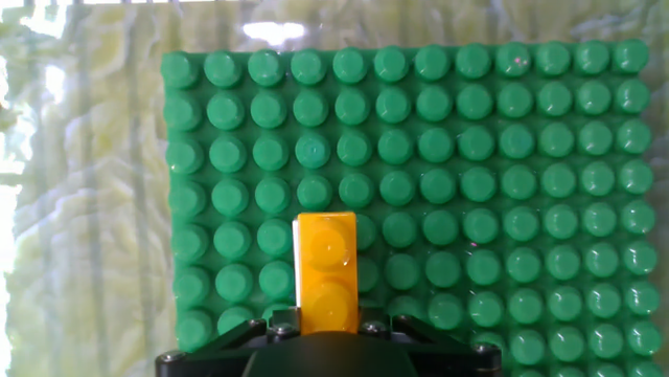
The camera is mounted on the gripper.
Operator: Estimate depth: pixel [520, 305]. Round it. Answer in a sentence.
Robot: It's about 0.37 m away.
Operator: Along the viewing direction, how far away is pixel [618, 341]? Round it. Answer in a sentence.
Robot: It's roughly 0.36 m from the lens.
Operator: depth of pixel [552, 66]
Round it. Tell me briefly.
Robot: Approximately 0.37 m.
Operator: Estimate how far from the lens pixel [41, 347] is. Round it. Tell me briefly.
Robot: About 0.40 m.
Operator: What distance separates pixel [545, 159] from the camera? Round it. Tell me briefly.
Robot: About 0.37 m from the camera.
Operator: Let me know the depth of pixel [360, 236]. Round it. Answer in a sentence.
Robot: It's about 0.36 m away.
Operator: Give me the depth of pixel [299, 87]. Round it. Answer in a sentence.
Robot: The depth is 0.36 m.
